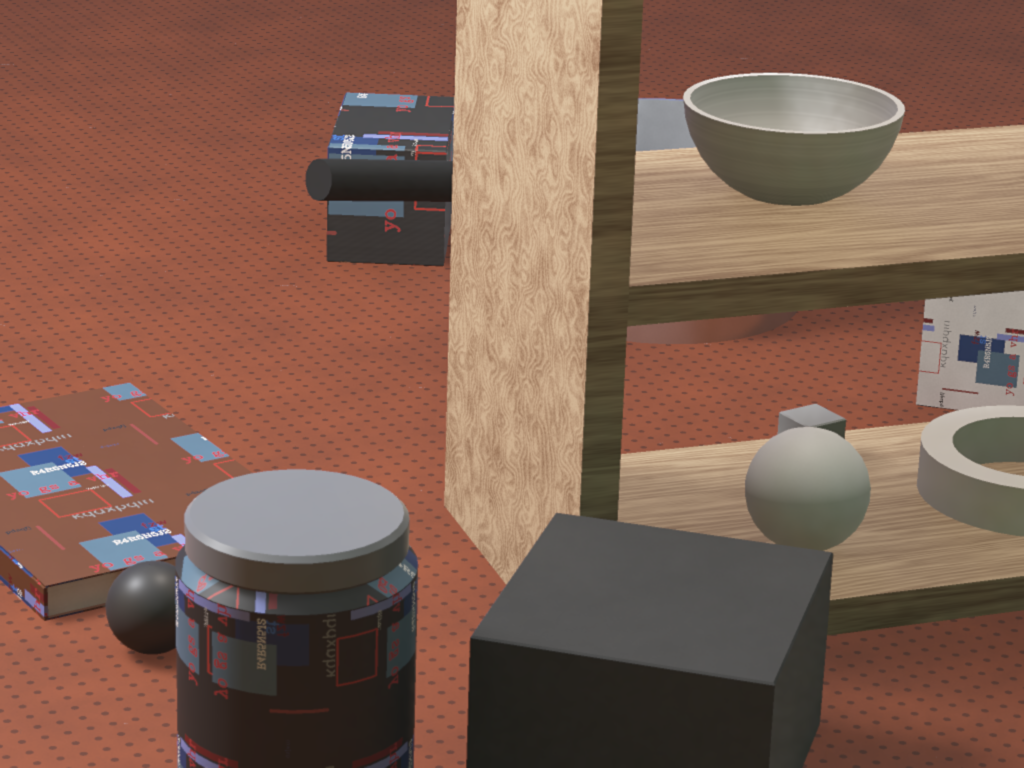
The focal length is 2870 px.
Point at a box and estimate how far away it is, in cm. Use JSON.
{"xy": [391, 139], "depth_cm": 170.5}
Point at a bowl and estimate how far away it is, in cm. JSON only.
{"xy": [786, 153], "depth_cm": 124.3}
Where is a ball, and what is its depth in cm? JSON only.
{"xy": [144, 607], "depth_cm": 120.3}
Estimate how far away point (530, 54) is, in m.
1.206
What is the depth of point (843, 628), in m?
1.265
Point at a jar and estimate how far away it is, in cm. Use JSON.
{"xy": [296, 625], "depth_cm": 99.7}
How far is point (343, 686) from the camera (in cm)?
101.1
